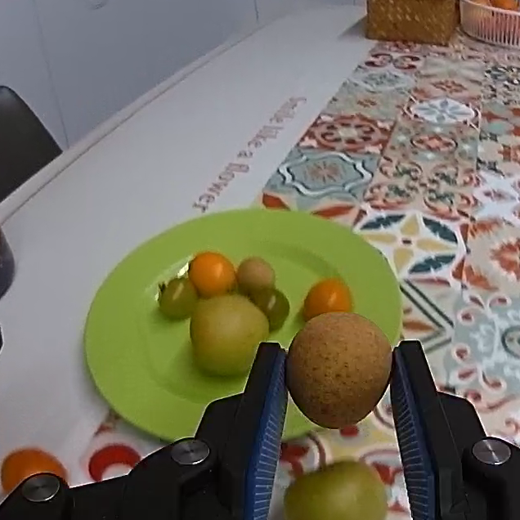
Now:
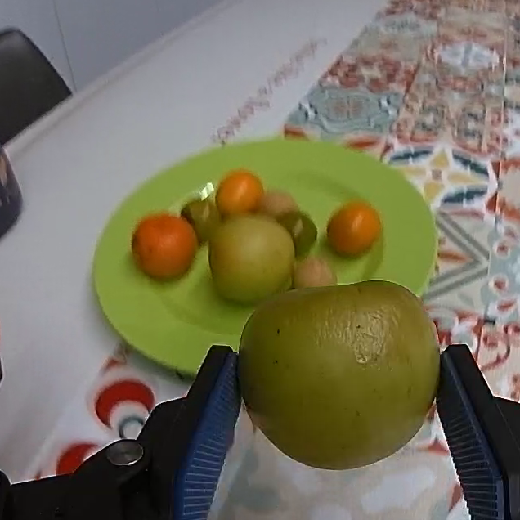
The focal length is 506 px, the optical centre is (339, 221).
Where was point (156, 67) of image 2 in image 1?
[141, 125]
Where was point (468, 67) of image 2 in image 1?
[443, 124]
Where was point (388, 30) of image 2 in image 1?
[367, 86]
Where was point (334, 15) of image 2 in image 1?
[315, 69]
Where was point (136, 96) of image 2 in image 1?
[122, 156]
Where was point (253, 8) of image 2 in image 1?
[237, 61]
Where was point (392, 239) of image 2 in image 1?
[359, 313]
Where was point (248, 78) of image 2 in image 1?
[230, 139]
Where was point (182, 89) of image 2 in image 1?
[166, 150]
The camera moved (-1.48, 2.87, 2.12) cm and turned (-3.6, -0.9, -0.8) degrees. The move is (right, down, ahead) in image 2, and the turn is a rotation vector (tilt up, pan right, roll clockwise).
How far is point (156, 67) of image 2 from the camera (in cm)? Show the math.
In image 1: (141, 125)
Lens distortion: too large to triangulate
Depth by eye ≈ 60.4 cm
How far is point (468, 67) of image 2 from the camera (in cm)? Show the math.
In image 1: (443, 124)
Lens distortion: too large to triangulate
Depth by eye ≈ 56.8 cm
